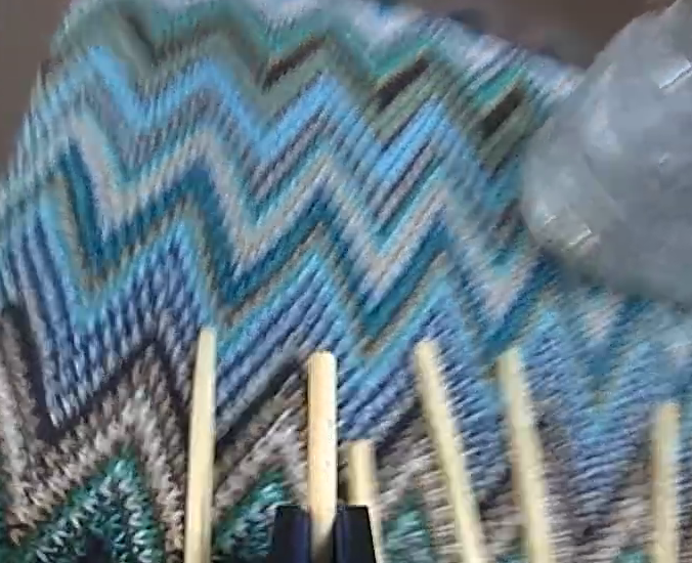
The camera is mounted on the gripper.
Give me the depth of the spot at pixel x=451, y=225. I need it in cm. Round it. The depth is 23 cm.
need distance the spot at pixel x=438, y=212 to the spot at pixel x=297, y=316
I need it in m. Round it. Approximately 0.07 m.
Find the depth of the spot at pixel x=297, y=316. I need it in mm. Roughly 193 mm.
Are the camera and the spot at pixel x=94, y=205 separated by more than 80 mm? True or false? True.
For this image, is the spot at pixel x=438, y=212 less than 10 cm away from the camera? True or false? False.
